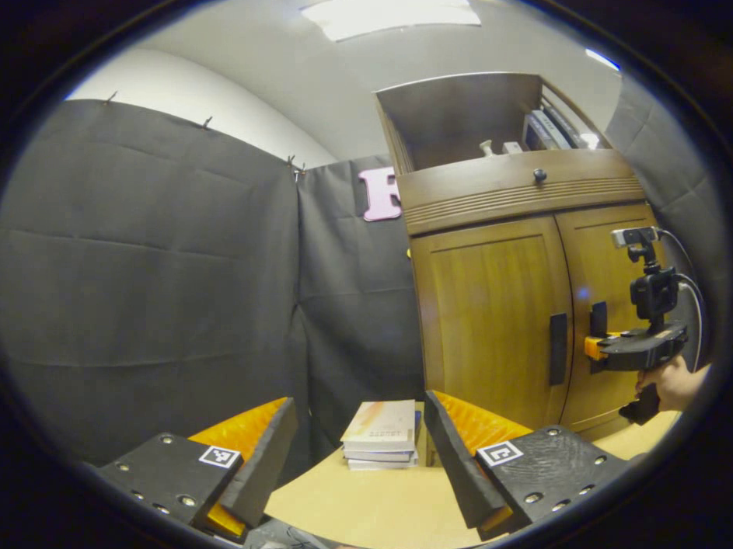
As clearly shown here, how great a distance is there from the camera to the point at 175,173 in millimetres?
692

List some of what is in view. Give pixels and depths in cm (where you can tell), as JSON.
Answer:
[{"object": "round knob", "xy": [540, 175], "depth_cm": 37.6}, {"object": "light wooden table", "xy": [365, 507]}, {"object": "cabinet", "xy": [497, 320], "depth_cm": 39.1}]

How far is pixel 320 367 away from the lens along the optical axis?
1133 mm

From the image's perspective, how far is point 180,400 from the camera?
53.6 centimetres

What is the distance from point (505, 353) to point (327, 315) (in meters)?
0.91

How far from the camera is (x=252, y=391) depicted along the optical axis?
792mm

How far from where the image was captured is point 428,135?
0.82m

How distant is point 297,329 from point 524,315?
975 millimetres

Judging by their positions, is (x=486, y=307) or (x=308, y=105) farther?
(x=308, y=105)

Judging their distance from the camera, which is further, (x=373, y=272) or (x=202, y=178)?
(x=373, y=272)

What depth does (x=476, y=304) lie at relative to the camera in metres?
0.41

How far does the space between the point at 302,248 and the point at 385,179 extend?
0.64 meters

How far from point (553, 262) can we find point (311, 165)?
1.79 metres

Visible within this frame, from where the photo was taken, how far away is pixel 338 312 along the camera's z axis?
117.1 cm

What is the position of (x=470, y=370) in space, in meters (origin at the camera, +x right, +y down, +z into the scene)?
(0.193, 0.199, 0.396)

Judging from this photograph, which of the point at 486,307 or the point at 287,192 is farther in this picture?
the point at 287,192

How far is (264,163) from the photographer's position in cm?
121.9

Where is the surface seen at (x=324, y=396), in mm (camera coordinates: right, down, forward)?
(-207, 703, 1109)
